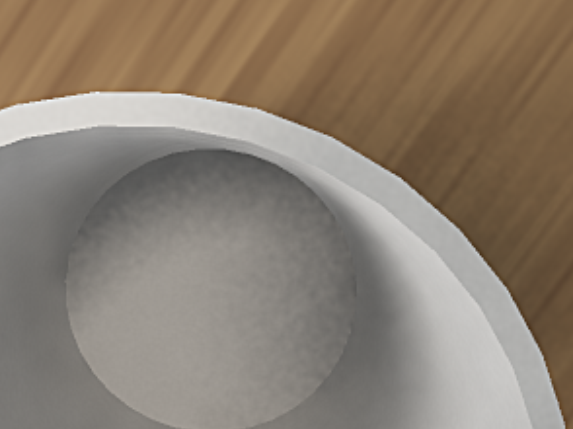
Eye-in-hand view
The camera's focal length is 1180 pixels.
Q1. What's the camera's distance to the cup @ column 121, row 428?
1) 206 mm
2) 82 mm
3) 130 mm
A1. 1)

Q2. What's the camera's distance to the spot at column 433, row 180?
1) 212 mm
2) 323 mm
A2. 1)

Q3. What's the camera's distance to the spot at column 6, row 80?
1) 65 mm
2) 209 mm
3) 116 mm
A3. 2)

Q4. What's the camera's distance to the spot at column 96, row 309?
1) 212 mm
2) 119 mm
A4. 1)

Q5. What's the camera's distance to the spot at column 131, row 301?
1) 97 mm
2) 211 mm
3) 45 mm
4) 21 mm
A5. 2)

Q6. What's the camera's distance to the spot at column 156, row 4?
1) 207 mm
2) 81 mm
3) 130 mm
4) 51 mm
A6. 1)

